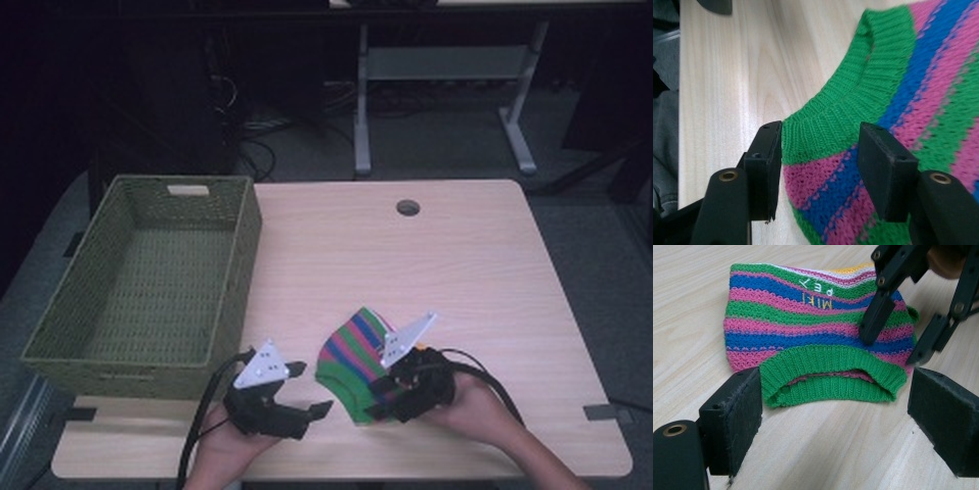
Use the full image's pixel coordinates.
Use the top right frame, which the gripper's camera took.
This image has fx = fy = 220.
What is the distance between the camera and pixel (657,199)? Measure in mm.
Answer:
Approx. 229 millimeters.
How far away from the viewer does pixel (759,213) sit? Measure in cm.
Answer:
Approx. 7.3 centimeters.
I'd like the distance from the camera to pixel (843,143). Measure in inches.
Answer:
Approx. 4.3 inches.
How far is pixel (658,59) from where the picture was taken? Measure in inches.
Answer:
Approx. 42.9 inches.
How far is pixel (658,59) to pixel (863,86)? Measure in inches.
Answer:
Approx. 51.8 inches.
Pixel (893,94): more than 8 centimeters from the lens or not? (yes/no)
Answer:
Yes.
